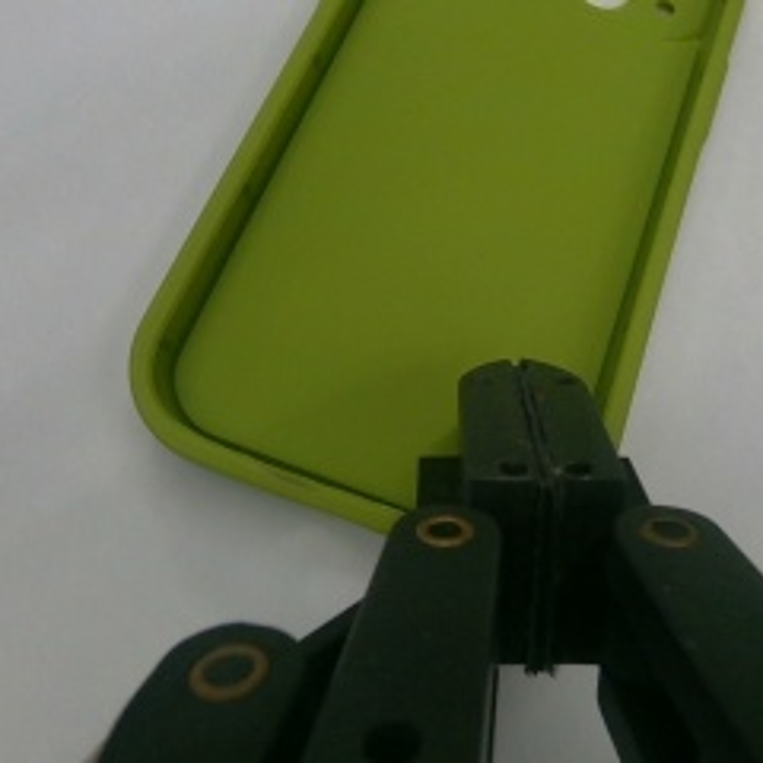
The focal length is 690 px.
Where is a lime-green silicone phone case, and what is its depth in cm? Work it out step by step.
Pixel: (433, 236)
Opposite edges: (228, 170), (656, 293)
Apparent size = sqrt((656 - 228)**2 + (293 - 170)**2) = 445 px
True size ~ 7.7 cm
Distance from the camera = focal length * true size / apparent size = 690 * 7.7 / 445 = 11.9 cm
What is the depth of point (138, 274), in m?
0.12
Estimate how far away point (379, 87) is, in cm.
12.7
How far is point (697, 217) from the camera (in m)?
0.14
